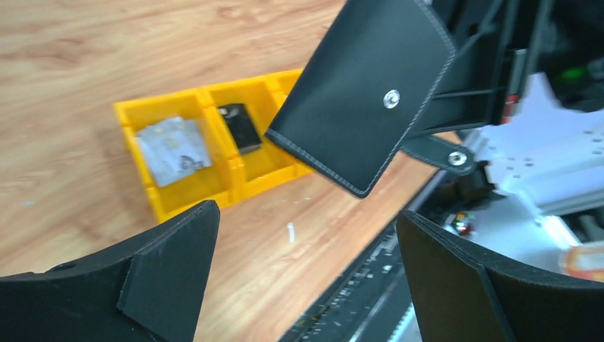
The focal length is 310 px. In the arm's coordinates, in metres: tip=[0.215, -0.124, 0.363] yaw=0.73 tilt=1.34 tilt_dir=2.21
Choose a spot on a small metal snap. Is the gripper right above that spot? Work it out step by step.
Small metal snap: at (391, 98)
Spot straight below the gripper: (217, 283)
Gap right in the image ≈ 0.032 m
Gap up in the image ≈ 0.056 m
Image right, in the arm's axes = (cos(yaw), sin(yaw)) = (cos(0.73), sin(0.73)) = (0.745, 0.667)
Image up, in the arm's axes = (-sin(yaw), cos(yaw)) = (-0.667, 0.745)
Move = gap right · image right + gap up · image up = 0.032 · (0.745, 0.667) + 0.056 · (-0.667, 0.745) = (-0.014, 0.063) m
Goal = tip + move = (0.215, -0.124) + (-0.014, 0.063) = (0.201, -0.061) m
Length of the move = √((-0.014)² + 0.063²) = 0.065 m
Lined up (within 0.02 m)? 0.065 ≥ 0.02, so no
